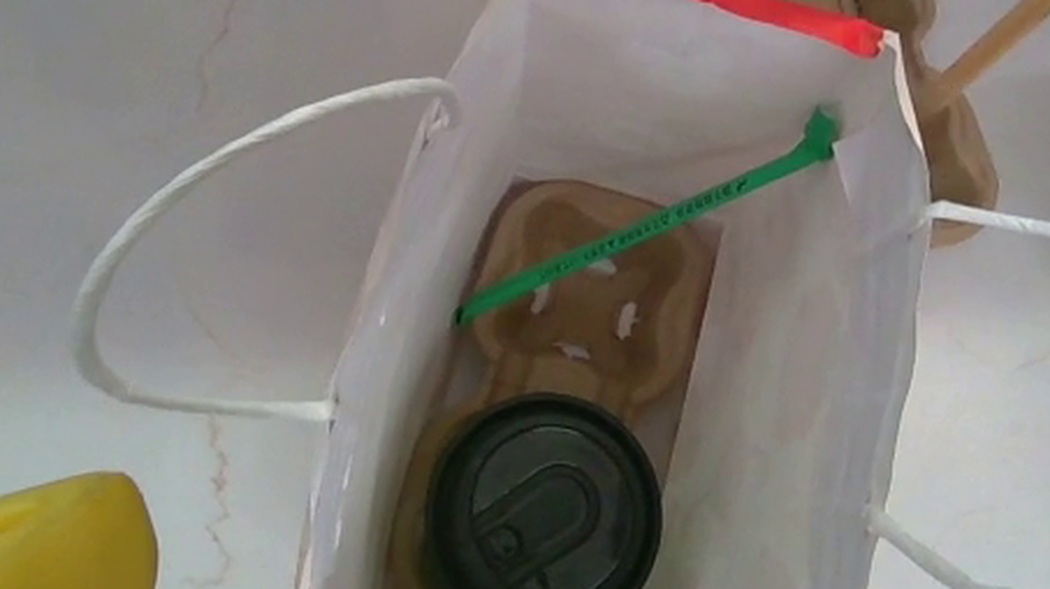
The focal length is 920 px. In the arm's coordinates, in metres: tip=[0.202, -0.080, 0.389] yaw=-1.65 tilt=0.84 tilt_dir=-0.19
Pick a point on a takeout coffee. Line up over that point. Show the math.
Takeout coffee: at (543, 520)
Going straight down, the gripper lands at: (519, 539)
Gap right in the picture: about 0.008 m
Gap up in the picture: about 0.007 m
Picture right, in the arm's axes = (cos(yaw), sin(yaw)) = (cos(-1.65), sin(-1.65)) = (-0.079, -0.997)
Picture up, in the arm's axes = (-sin(yaw), cos(yaw)) = (0.997, -0.079)
Move = gap right * picture right + gap up * picture up = 0.008 * (-0.079, -0.997) + 0.007 * (0.997, -0.079) = (0.006, -0.009) m
Goal = tip + move = (0.202, -0.080) + (0.006, -0.009) = (0.208, -0.089) m
Length of the move = sqrt(0.006^2 + (-0.009)^2) = 0.011 m
Lined up before the move (within 0.02 m)? 0.011 < 0.02, so yes
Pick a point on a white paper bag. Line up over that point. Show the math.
White paper bag: at (847, 388)
Going straight down, the gripper lands at: (519, 539)
Gap right in the picture: about 0.088 m
Gap up in the picture: about 0.039 m
Picture right, in the arm's axes = (cos(yaw), sin(yaw)) = (cos(-1.65), sin(-1.65)) = (-0.079, -0.997)
Picture up, in the arm's axes = (-sin(yaw), cos(yaw)) = (0.997, -0.079)
Move = gap right * picture right + gap up * picture up = 0.088 * (-0.079, -0.997) + 0.039 * (0.997, -0.079) = (0.032, -0.091) m
Goal = tip + move = (0.202, -0.080) + (0.032, -0.091) = (0.234, -0.171) m
Length of the move = sqrt(0.032^2 + (-0.091)^2) = 0.096 m
Lined up before the move (within 0.02 m)? 0.096 >= 0.02, so no
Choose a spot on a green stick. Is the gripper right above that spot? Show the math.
Green stick: at (650, 221)
Going straight down, the gripper lands at: (519, 539)
Gap right in the picture: about 0.050 m
Gap up in the picture: about 0.120 m
Picture right, in the arm's axes = (cos(yaw), sin(yaw)) = (cos(-1.65), sin(-1.65)) = (-0.079, -0.997)
Picture up, in the arm's axes = (-sin(yaw), cos(yaw)) = (0.997, -0.079)
Move = gap right * picture right + gap up * picture up = 0.050 * (-0.079, -0.997) + 0.120 * (0.997, -0.079) = (0.116, -0.059) m
Goal = tip + move = (0.202, -0.080) + (0.116, -0.059) = (0.318, -0.139) m
Length of the move = sqrt(0.116^2 + (-0.059)^2) = 0.130 m
Lined up (within 0.02 m)? 0.130 >= 0.02, so no
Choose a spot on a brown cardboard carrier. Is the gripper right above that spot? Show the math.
Brown cardboard carrier: at (592, 300)
Going straight down, the gripper lands at: (519, 539)
Gap right in the picture: about 0.040 m
Gap up in the picture: about 0.121 m
Picture right, in the arm's axes = (cos(yaw), sin(yaw)) = (cos(-1.65), sin(-1.65)) = (-0.079, -0.997)
Picture up, in the arm's axes = (-sin(yaw), cos(yaw)) = (0.997, -0.079)
Move = gap right * picture right + gap up * picture up = 0.040 * (-0.079, -0.997) + 0.121 * (0.997, -0.079) = (0.117, -0.049) m
Goal = tip + move = (0.202, -0.080) + (0.117, -0.049) = (0.319, -0.129) m
Length of the move = sqrt(0.117^2 + (-0.049)^2) = 0.127 m
Lined up (within 0.02 m)? 0.127 >= 0.02, so no
